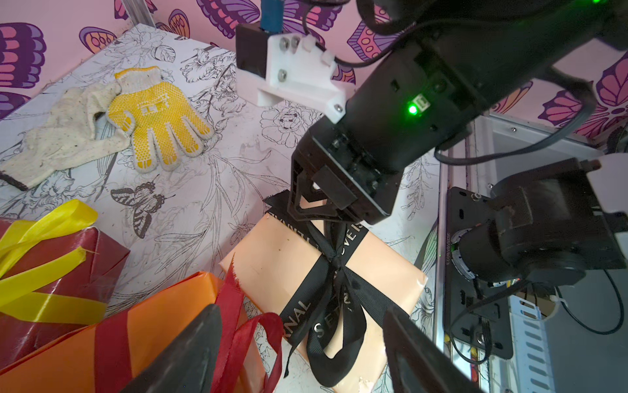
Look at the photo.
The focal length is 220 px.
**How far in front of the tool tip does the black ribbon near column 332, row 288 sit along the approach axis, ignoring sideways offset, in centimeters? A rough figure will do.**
approximately 8 centimeters

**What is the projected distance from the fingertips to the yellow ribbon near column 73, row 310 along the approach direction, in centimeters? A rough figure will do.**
approximately 7 centimeters

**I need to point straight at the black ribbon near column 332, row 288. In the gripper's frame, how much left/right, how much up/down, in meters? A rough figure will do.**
0.03 meters to the right, 0.08 meters down

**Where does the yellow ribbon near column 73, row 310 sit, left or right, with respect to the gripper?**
left

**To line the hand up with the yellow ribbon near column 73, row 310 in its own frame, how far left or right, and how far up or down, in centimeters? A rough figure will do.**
20 centimeters to the left, 9 centimeters down

